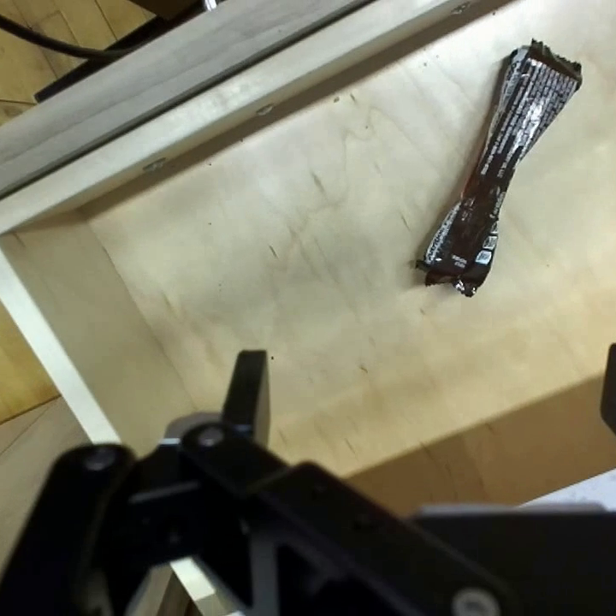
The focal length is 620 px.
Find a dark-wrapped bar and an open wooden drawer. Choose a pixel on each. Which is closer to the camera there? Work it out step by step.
Dark-wrapped bar: at (494, 175), depth ≈ 30.5 cm
Open wooden drawer: at (298, 283), depth ≈ 35.6 cm
Depths: 30.5 < 35.6
Closer: dark-wrapped bar
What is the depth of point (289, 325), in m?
0.364
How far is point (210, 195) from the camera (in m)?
0.344
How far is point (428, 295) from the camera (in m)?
0.355
